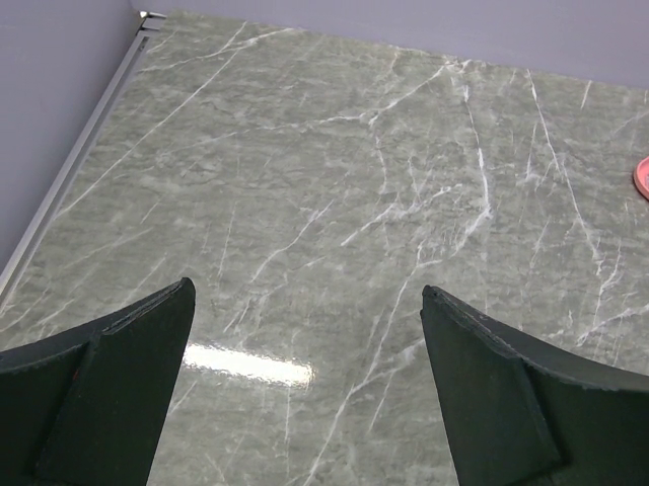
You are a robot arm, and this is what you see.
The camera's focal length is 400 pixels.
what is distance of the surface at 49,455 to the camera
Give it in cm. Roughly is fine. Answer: Maybe 7 cm.
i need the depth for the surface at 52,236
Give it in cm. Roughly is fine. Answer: About 41 cm from the camera.
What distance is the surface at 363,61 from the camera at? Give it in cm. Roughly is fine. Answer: Roughly 56 cm.
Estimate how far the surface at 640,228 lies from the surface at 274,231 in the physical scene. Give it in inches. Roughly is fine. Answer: Best guess: 17 in.
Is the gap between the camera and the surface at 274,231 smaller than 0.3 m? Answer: No
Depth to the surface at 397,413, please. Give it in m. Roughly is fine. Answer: 0.36 m, roughly.
